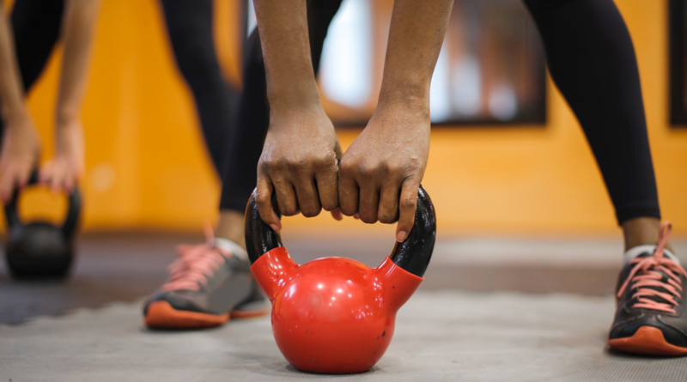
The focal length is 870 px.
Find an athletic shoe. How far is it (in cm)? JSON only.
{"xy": [206, 288], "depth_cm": 111.9}
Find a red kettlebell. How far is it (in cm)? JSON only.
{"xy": [337, 294], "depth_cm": 86.5}
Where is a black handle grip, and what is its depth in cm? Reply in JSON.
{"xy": [400, 254], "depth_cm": 87.9}
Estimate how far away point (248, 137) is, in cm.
120.1
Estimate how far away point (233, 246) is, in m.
1.196
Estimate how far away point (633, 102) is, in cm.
108.3
